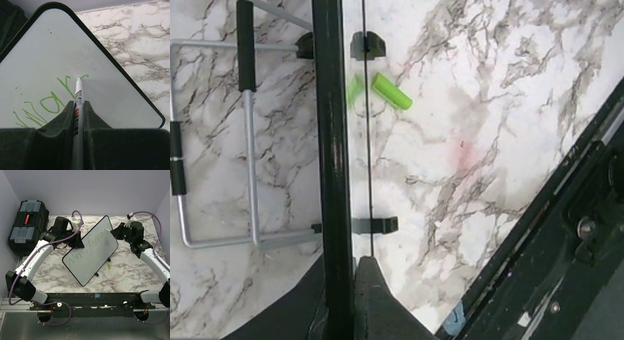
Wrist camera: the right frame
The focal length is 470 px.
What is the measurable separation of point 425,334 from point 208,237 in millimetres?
302

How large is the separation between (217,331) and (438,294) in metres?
0.208

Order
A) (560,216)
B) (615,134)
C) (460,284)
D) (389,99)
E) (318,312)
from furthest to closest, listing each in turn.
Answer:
(615,134) > (560,216) > (460,284) > (389,99) > (318,312)

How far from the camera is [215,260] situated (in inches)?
13.55

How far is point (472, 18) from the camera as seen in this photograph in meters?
0.484

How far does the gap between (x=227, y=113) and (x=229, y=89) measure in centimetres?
1.9

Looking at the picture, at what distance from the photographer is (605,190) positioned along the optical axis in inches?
21.84

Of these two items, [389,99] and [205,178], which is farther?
[389,99]

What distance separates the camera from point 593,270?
0.552 meters

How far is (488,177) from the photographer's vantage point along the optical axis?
0.484 m

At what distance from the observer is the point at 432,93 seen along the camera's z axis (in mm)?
454

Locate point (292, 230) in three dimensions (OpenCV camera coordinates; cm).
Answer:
(-8.6, 5.0, 37.6)

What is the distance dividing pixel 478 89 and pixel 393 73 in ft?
0.324

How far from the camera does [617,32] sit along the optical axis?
597mm

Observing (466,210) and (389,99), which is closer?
(389,99)

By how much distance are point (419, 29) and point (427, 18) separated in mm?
15

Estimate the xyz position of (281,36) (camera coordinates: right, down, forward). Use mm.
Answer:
(-95, -109, 382)

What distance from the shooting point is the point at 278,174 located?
374 millimetres

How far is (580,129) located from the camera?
1.827 feet

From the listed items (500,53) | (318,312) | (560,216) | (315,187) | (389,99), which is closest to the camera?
(318,312)

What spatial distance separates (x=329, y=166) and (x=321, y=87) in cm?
1.6

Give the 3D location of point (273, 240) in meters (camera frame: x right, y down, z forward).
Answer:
(-0.100, 0.058, 0.368)

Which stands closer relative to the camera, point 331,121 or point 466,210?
point 331,121
